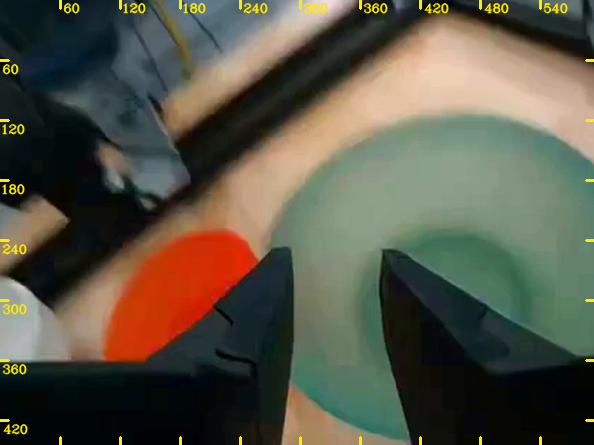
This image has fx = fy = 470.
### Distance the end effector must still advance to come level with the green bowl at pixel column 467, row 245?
0.154 m.

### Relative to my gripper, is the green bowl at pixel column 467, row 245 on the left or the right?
Should be right.

